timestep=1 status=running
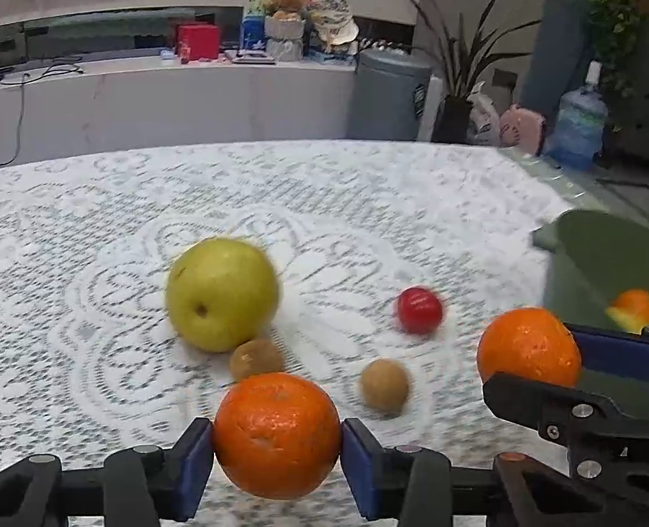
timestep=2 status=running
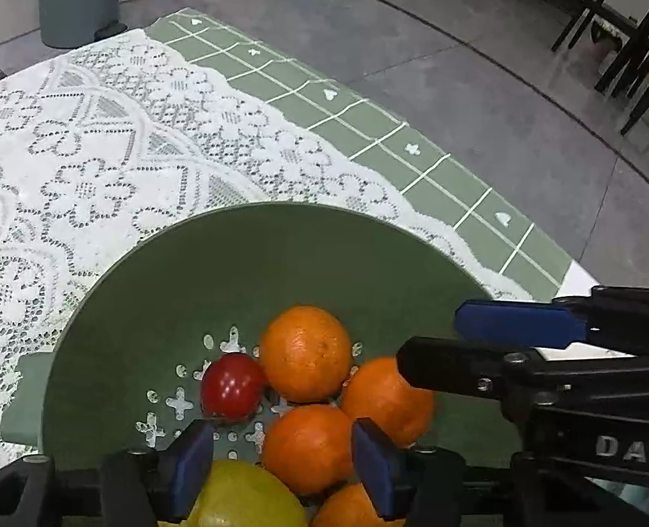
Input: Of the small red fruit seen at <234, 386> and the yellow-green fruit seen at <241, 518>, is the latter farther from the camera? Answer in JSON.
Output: {"result": false}
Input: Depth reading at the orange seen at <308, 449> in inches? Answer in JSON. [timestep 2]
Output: {"result_in": 7}
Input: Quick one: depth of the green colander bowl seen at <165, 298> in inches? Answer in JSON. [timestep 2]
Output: {"result_in": 8}
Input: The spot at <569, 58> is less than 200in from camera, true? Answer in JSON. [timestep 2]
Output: {"result": true}
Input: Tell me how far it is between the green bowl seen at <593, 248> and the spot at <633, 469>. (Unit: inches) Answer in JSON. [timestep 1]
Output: {"result_in": 11}
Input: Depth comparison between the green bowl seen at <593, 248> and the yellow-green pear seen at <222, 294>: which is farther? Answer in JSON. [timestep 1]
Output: {"result": "green bowl"}
